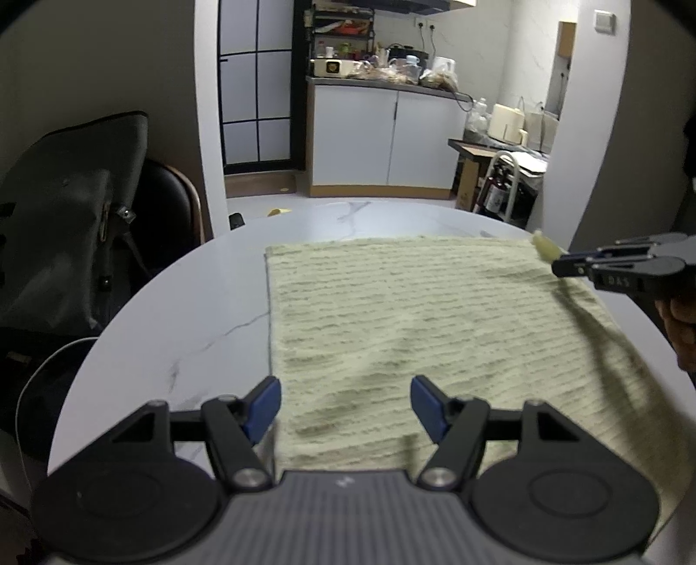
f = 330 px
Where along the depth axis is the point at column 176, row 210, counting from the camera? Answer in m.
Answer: Roughly 0.502m from the viewpoint.
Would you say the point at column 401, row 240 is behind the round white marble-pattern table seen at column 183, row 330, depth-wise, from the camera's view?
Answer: yes
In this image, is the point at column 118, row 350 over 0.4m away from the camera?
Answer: no
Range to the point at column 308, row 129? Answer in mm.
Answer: Roughly 1780mm.
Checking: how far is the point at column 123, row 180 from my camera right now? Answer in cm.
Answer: Roughly 41.8cm.
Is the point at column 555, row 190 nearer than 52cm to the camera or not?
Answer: no
